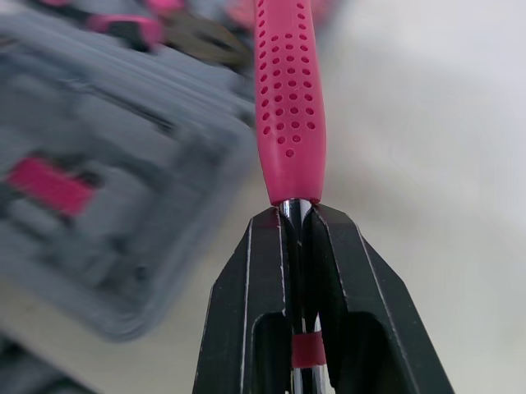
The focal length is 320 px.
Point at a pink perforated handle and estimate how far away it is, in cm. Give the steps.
Position in the image: (289, 98)
Endpoints: (256, 103), (322, 100)
Span in the image = √((322 − 256)² + (103 − 100)²) = 66 px
Physical span ≈ 2.1 cm
Depth = focal length × physical span ÷ span in the image = 320 × 2.1 ÷ 66 = 10.2 cm
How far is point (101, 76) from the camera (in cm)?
18.6
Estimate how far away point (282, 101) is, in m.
0.099
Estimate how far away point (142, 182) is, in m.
0.166
